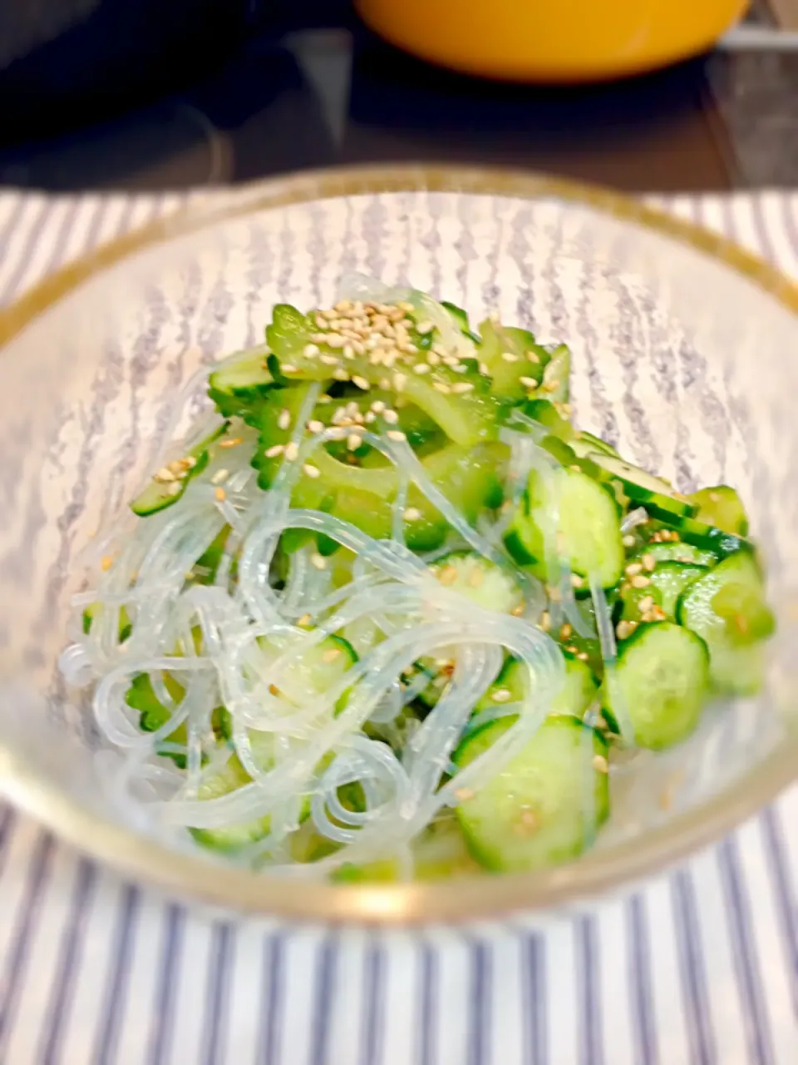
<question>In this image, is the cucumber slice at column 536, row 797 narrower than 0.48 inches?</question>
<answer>No</answer>
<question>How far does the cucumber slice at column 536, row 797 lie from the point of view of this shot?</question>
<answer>Close to 10.3 inches.</answer>
